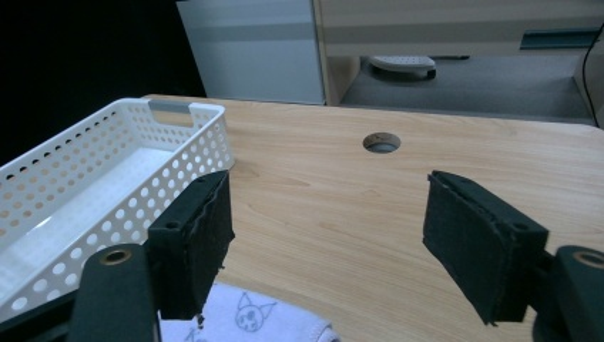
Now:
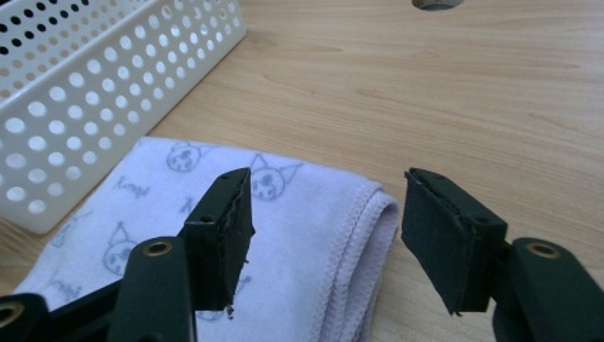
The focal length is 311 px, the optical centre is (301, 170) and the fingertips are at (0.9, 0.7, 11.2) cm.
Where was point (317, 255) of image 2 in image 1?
out of view
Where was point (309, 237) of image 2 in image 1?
out of view
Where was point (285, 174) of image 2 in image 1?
[264, 311]
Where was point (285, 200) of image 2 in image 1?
[263, 331]
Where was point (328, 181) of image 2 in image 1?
[293, 319]
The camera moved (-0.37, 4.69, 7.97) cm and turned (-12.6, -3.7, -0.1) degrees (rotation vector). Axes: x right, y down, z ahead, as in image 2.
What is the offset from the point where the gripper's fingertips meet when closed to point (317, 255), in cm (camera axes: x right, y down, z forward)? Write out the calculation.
In image 1: out of view, so can't triangulate
Depth ≈ 12.7 cm
Right of the camera = (x - centre x) * depth / focal length = (317 - 301) * 12.7 / 311 = 0.7 cm
Down from the camera = (y - centre y) * depth / focal length = (255 - 170) * 12.7 / 311 = 3.5 cm
Offset = (right, down, depth) - fingertips = (0.7, 3.5, 12.7) - (0.9, 0.7, 11.2) = (-0.2, 2.8, 1.5) cm
Between the fingers? no
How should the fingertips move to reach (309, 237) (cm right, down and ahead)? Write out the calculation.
In image 1: out of view, so can't triangulate
Depth ≈ 13.3 cm
Right of the camera = (x - centre x) * depth / focal length = (309 - 301) * 13.3 / 311 = 0.3 cm
Down from the camera = (y - centre y) * depth / focal length = (237 - 170) * 13.3 / 311 = 2.9 cm
Offset = (right, down, depth) - fingertips = (0.3, 2.9, 13.3) - (0.9, 0.7, 11.2) = (-0.6, 2.2, 2.1) cm
Between the fingers? no
